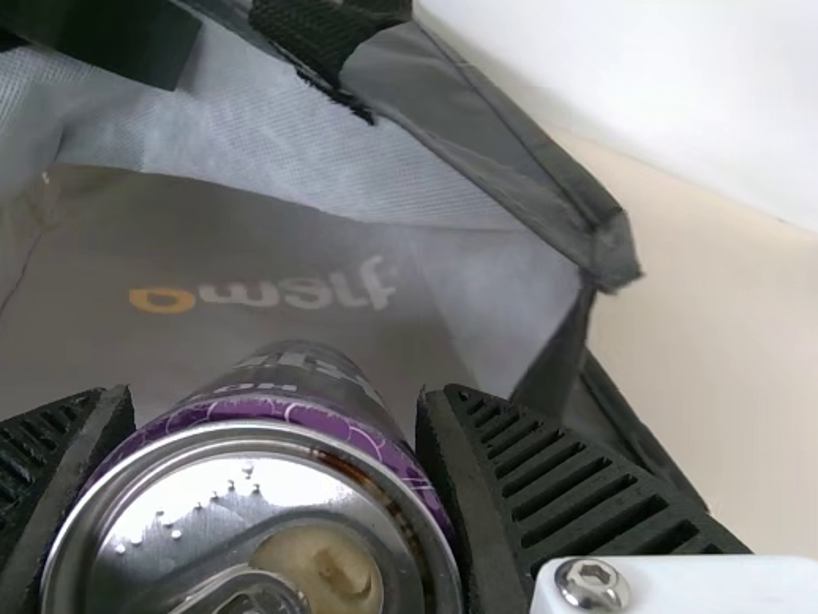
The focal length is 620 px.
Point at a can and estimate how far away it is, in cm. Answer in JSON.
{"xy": [250, 584], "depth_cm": 7.5}
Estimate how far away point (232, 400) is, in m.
0.09
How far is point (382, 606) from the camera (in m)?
0.08
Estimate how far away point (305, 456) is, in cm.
8.1
